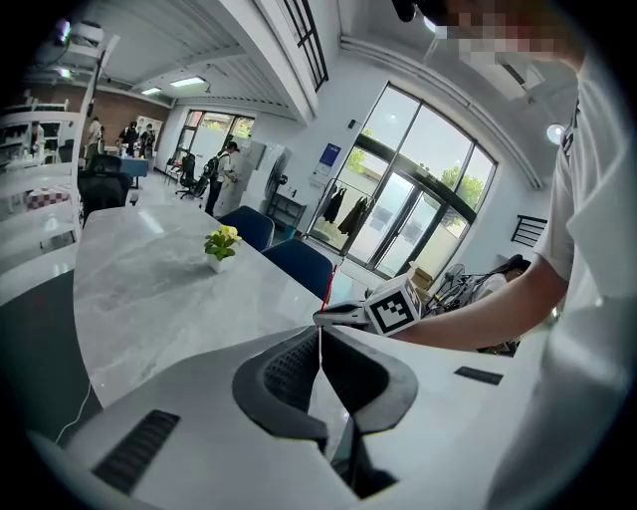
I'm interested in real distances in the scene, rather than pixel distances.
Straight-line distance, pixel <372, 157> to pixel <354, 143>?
Roughly 0.554 metres.
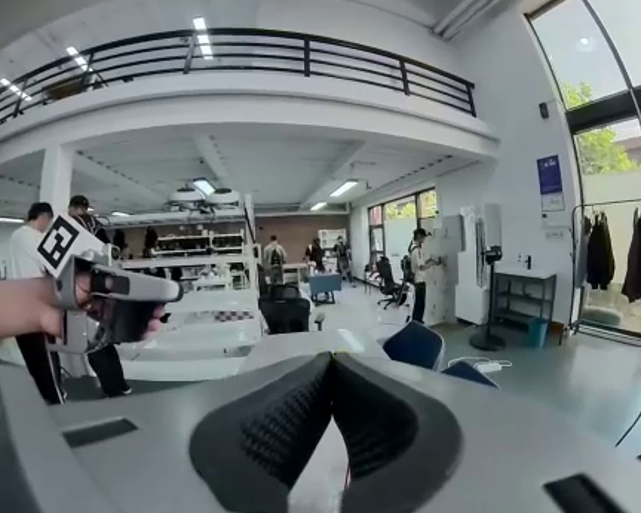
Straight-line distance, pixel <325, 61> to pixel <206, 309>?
Roughly 3.226 metres.
